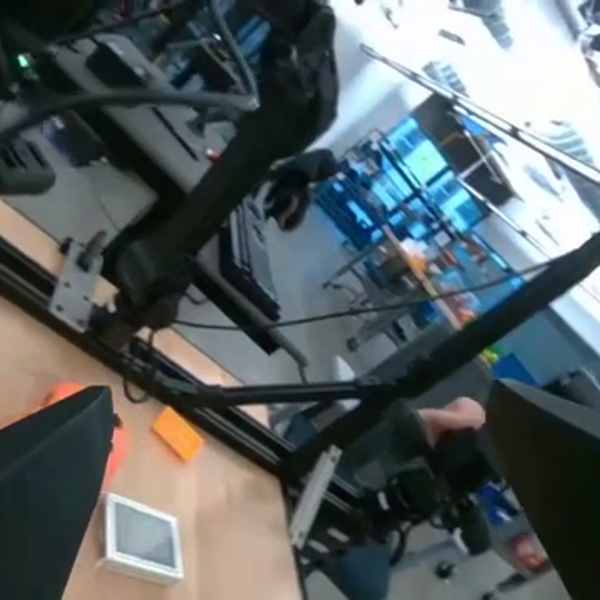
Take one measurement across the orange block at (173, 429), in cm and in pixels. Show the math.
Physical span ≈ 6.7 cm
Opposite edges: (159, 415), (196, 452)
Span in pixels = sqrt((196 - 159)^2 + (452 - 415)^2) = 52 px
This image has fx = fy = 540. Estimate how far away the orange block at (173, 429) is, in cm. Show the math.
Distance from the camera = focal length * physical span / span in pixels = 540 * 6.7 / 52 = 69.6 cm
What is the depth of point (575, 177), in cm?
433.1
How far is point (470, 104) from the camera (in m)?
4.475
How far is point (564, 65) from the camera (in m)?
4.021
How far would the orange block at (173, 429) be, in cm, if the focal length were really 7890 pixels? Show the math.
Distance from the camera = focal length * physical span / span in pixels = 7890 * 6.7 / 52 = 1016.6 cm
